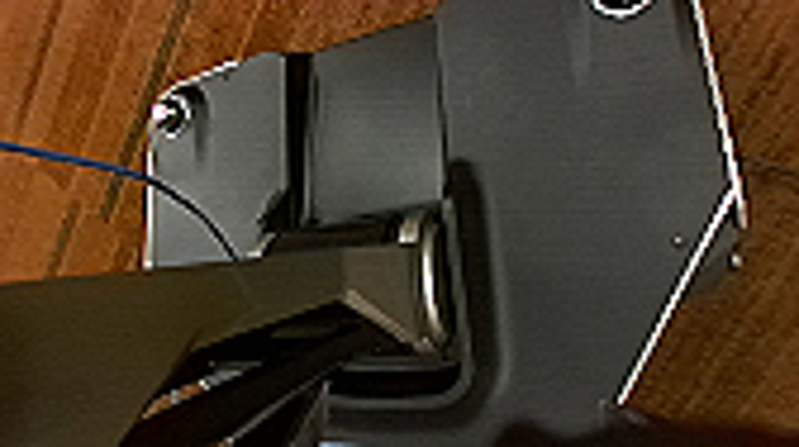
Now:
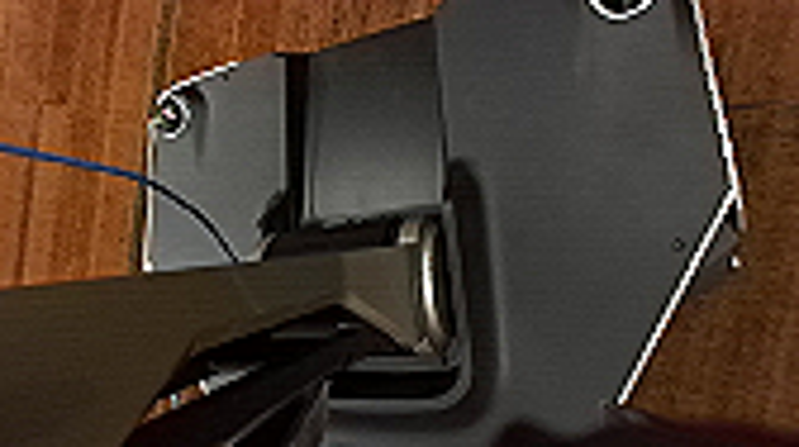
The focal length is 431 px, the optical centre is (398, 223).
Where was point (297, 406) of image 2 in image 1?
on the gripper
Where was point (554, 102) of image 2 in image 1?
[569, 156]
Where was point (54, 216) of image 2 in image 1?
[67, 87]
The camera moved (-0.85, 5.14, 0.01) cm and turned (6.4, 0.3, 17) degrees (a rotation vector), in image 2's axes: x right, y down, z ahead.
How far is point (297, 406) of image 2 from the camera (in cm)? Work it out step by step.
Match in image 1: it moves with the camera, so can't triangulate
Depth by eye ≈ 18.3 cm
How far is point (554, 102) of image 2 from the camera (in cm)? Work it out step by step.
Match in image 1: (569, 156)
Lens distortion: small
With the camera's turn undone = (569, 156) rotated by (-6.4, -0.3, -17) degrees = (544, 158)
Disparity in y = 158 − 102 = 56 px
Pixels from centre = 158 − 223 = -65 px
Depth = (focal length × move down − pixels from centre × move ahead) ÷ disparity = (431 × 5.14 − (-65) × 0.01) ÷ 56 = (2215.34 − (-0.65)) ÷ 56 = 2215.99 ÷ 56 = 39.6 cm
